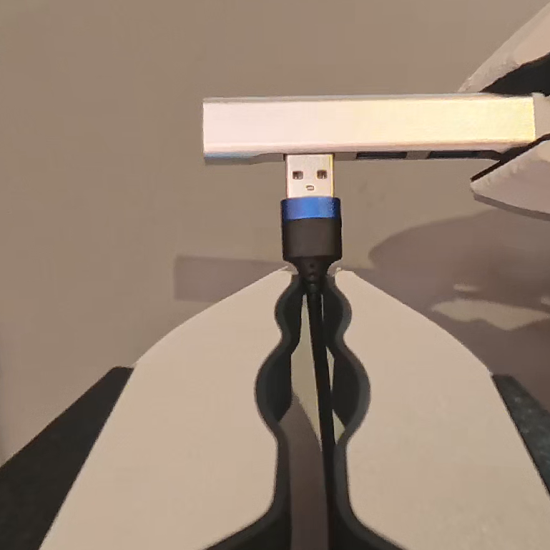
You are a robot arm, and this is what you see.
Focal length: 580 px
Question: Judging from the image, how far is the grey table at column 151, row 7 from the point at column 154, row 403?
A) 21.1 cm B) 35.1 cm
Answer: A

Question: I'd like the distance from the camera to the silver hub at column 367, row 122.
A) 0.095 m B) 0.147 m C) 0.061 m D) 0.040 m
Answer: B

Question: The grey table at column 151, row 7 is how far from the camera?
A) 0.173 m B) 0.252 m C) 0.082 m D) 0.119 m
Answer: B

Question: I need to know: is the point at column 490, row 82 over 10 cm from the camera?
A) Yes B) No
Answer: A

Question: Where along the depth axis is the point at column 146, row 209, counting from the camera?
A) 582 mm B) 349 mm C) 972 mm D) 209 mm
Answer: D

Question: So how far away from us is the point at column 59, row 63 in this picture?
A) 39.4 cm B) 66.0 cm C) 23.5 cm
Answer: C

